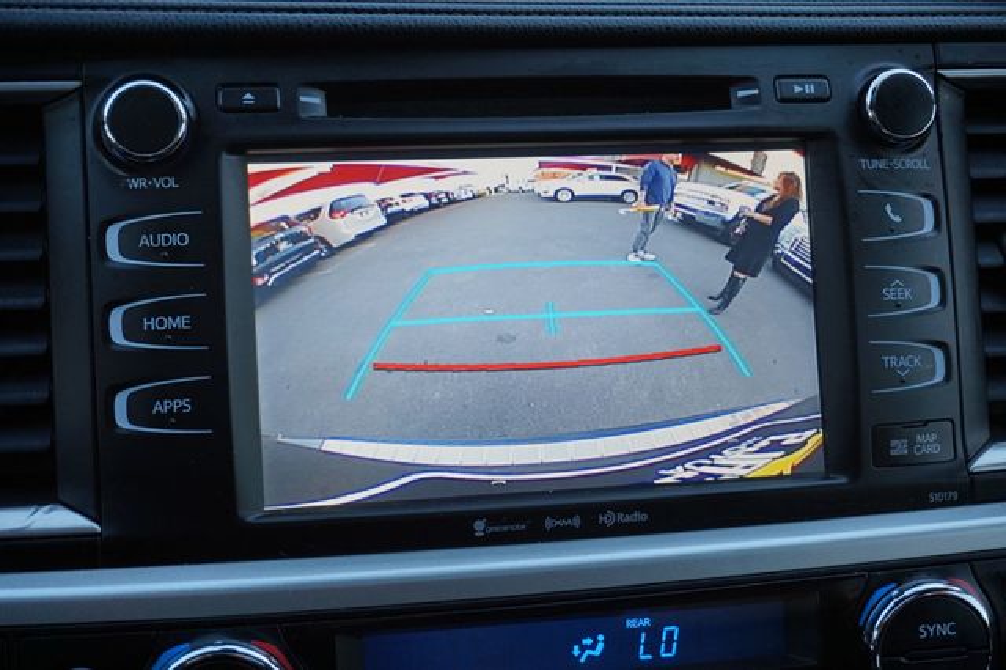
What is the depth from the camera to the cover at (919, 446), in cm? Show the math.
Edge pixels: (873, 446), (955, 440)
Actual span across the line of sight: about 2.6 cm
Span in pixels = sqrt((955 - 873)^2 + (446 - 440)^2) = 82 px
Focal length: about 1340 px
Depth = focal length * actual span / span in pixels = 1340 * 2.6 / 82 = 42.5 cm
